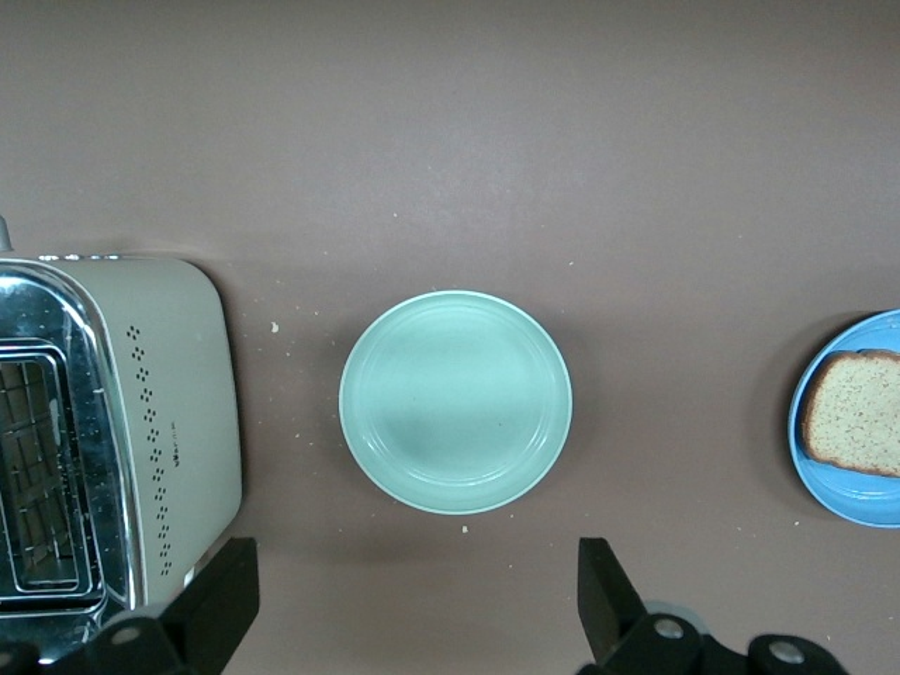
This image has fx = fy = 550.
Is a rightward sweep from the image centre the one that risks meeting the toaster?
No
If the camera panned right, would the toaster's distance from the centre of the view grow?
Yes
